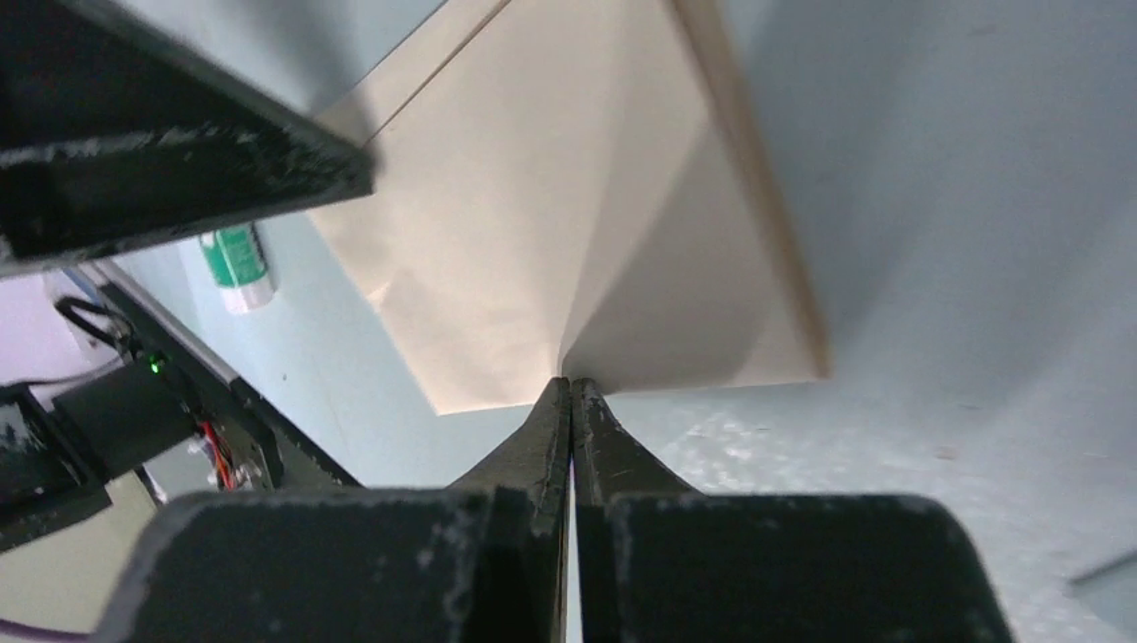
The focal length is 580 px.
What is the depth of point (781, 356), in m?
0.111
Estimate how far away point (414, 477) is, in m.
0.247
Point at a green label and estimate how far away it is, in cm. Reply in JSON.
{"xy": [231, 248], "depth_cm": 22.2}
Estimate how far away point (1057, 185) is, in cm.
7.6
